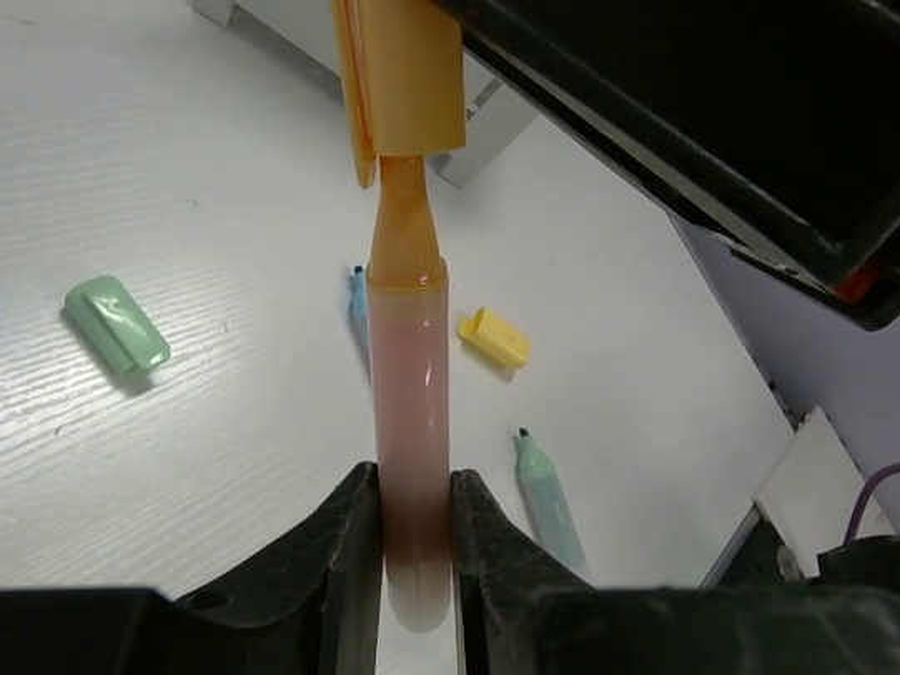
How broad is the green stub near (100, 306)? 23 millimetres
Quick one: depth of the orange highlighter? 86 millimetres
Which is the more faraway one, the yellow stub near (484, 331) or the green stub near (100, 306)? the yellow stub
The green stub near (100, 306) — real length? 43 millimetres
